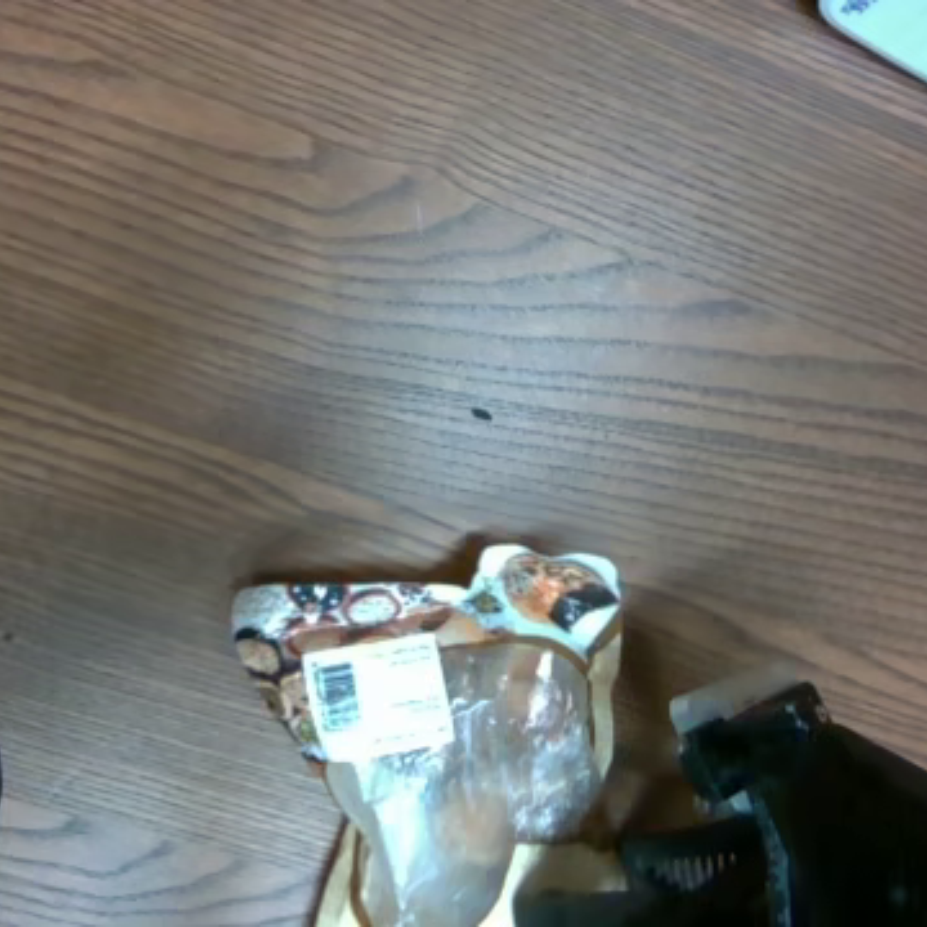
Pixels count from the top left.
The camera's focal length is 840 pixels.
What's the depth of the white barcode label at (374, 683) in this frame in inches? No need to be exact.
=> 12
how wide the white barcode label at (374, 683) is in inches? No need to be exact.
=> 2
